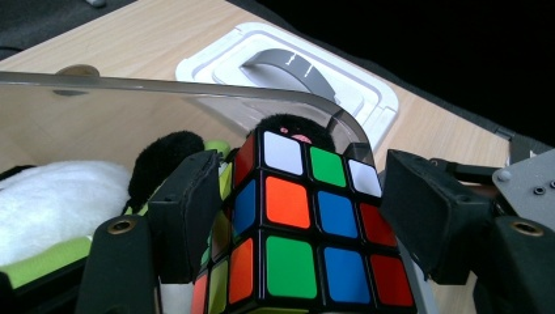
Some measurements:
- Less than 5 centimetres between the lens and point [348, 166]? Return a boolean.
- False
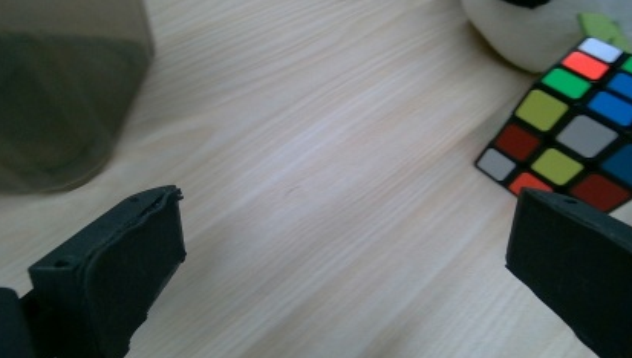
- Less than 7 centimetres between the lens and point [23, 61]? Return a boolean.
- False
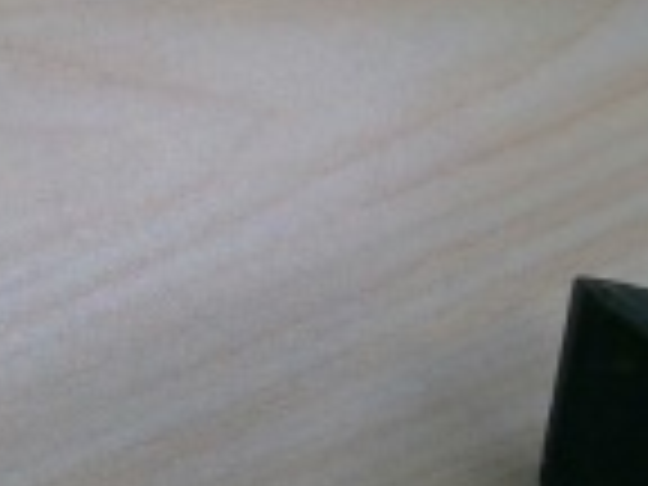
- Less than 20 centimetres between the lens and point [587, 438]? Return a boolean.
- True
